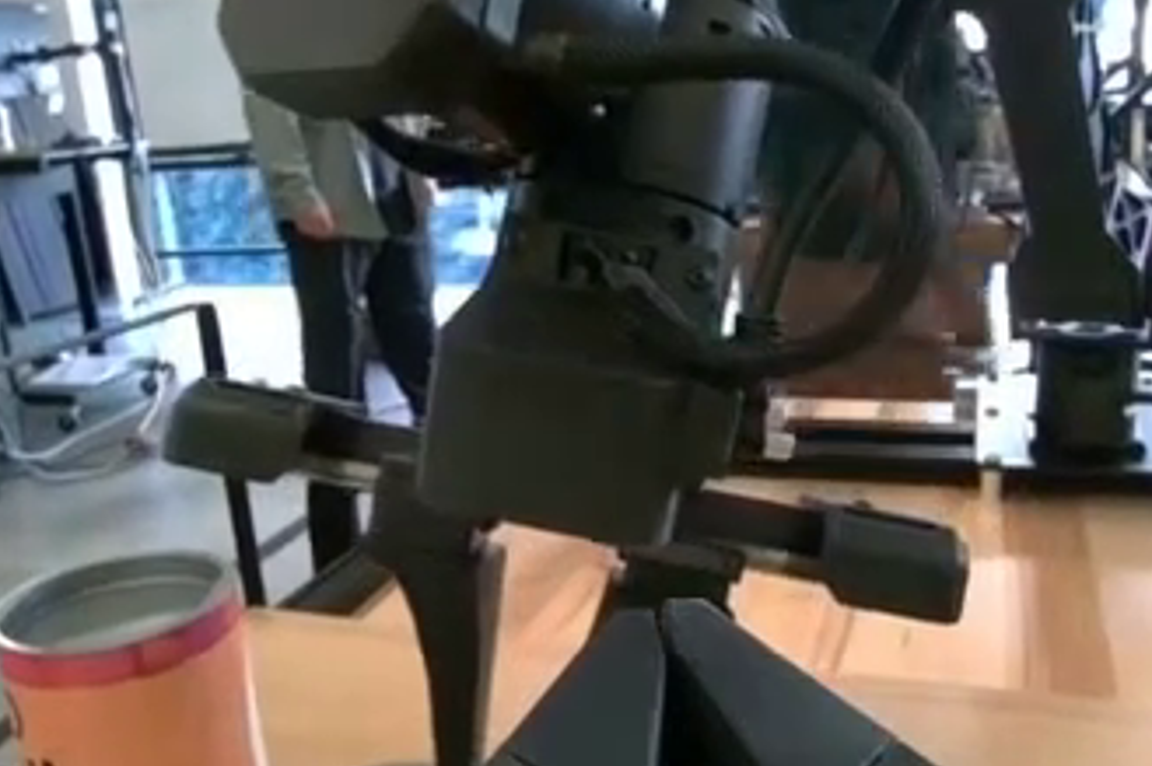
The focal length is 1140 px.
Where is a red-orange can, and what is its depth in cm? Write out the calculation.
Pixel: (134, 732)
Opposite edges: (15, 740), (254, 703)
Size in the image = √((254 − 15)² + (740 − 703)²) = 242 px
True size ≈ 6.0 cm
Depth = focal length × true size / size in the image = 1140 × 6.0 / 242 = 28.3 cm
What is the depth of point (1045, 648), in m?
0.508
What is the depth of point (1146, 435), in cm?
69.6
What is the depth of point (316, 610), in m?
0.568
